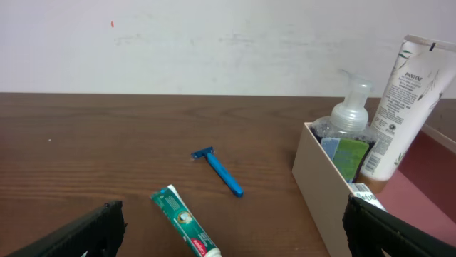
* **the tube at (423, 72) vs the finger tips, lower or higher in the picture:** higher
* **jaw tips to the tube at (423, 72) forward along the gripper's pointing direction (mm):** 186
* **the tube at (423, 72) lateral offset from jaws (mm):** right: 217
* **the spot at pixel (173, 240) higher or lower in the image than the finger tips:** lower
